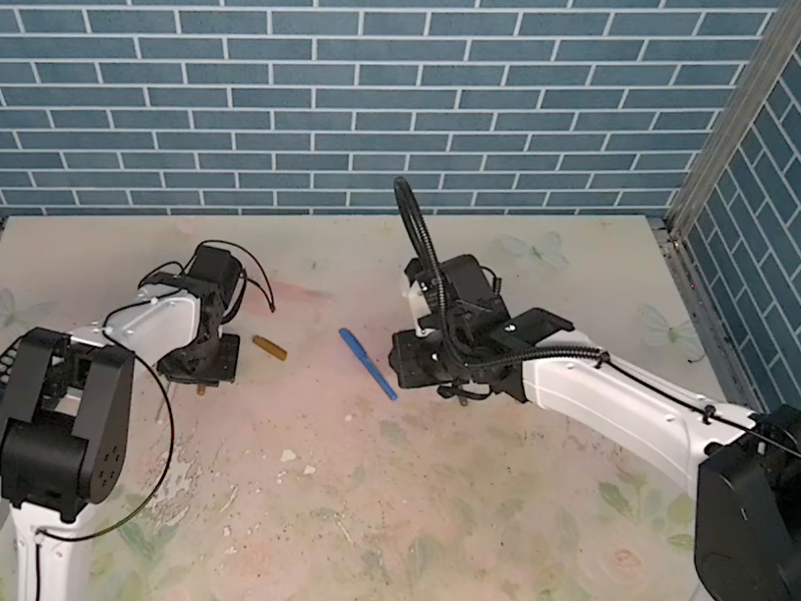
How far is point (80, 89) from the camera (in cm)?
106.9
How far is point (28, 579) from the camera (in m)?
0.61
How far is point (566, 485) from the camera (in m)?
0.94
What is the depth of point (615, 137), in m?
1.14
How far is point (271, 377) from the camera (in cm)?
105.0
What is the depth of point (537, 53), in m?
1.03
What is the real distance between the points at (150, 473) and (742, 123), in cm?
100.7
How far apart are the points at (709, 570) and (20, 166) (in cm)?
108.8
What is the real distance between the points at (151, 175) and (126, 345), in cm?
64.0
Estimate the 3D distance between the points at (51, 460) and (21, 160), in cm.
73.9
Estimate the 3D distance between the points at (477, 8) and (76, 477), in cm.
78.1
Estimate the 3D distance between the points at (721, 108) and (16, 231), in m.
1.15
